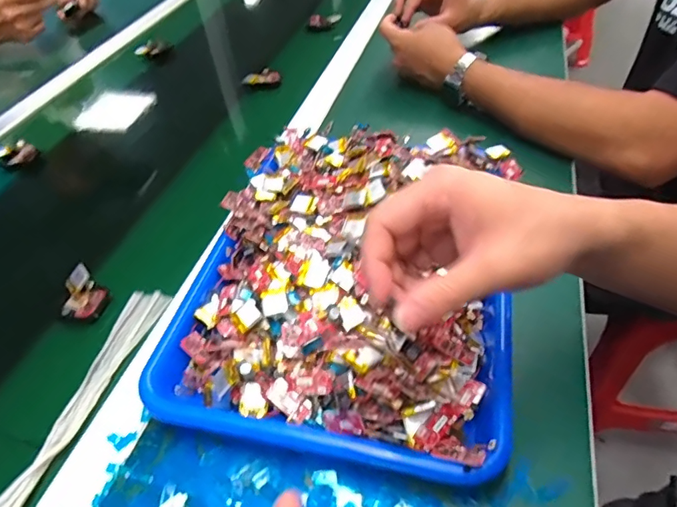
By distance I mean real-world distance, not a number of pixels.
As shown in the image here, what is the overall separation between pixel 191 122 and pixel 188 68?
13.5 centimetres

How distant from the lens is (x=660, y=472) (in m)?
0.89

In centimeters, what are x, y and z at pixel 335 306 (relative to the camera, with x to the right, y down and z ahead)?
(-0.2, 3.7, 34.0)

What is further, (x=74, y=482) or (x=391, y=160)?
(x=391, y=160)

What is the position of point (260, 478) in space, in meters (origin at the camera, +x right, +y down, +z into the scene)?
(-0.051, 0.146, 0.313)

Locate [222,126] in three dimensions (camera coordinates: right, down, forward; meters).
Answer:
(-0.310, -0.341, 1.285)

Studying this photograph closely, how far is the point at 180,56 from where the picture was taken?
1.15 metres

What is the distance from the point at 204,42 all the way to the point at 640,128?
3.268 ft

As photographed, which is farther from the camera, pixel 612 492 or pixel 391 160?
pixel 612 492

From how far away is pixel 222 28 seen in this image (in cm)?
114.1

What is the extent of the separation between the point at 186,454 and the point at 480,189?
258 millimetres

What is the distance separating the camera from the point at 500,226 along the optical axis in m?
0.24

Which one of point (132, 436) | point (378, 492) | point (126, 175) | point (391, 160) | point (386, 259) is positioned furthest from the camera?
point (126, 175)

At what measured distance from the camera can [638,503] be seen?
18.98 inches

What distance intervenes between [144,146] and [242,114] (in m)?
0.27

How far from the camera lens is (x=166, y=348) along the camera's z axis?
350 mm

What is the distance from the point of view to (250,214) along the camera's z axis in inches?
17.45

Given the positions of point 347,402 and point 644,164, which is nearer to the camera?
point 347,402

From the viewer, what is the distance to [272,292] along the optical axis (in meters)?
0.37

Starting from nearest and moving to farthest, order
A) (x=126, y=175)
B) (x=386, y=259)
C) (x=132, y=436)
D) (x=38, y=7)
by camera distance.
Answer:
(x=386, y=259)
(x=132, y=436)
(x=38, y=7)
(x=126, y=175)

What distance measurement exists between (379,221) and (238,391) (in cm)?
16.7

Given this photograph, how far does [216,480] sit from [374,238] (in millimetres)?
197

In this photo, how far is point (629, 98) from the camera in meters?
0.47
